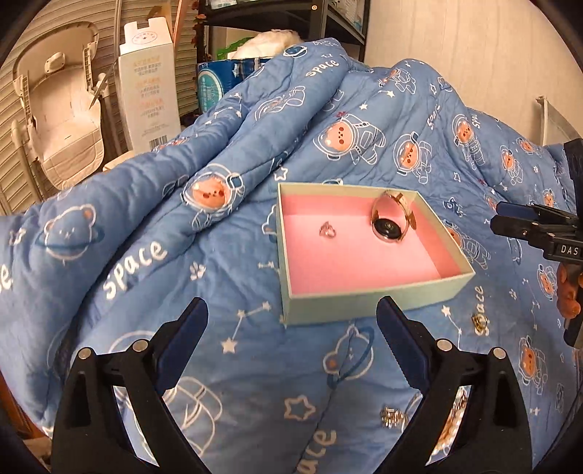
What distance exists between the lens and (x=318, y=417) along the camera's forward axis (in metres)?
0.123

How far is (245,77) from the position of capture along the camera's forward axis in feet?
1.308

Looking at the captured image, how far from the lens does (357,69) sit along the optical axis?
1.259 feet

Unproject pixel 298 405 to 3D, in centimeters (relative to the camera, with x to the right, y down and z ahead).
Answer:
(0.6, 12.3, 12.9)

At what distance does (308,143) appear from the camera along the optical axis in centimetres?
30.9

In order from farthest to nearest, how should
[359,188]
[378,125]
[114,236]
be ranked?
[378,125] > [359,188] > [114,236]

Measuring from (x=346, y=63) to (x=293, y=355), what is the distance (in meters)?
0.481

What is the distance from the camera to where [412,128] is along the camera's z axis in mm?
320

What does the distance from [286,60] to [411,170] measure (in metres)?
0.315

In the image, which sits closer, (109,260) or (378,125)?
(109,260)

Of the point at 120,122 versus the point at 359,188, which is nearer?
the point at 359,188

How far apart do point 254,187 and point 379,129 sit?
0.209 meters

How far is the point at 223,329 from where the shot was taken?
0.165 meters

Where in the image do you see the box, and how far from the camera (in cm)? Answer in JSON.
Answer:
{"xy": [368, 293], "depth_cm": 15.8}

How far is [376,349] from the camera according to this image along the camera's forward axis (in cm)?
16.8

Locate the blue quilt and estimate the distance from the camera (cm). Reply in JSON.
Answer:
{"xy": [153, 263], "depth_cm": 17.5}

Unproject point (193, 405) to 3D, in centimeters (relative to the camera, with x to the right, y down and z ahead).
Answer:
(-6.8, 11.9, 11.2)

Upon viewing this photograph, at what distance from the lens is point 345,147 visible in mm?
300

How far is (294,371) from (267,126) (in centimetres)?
27.3
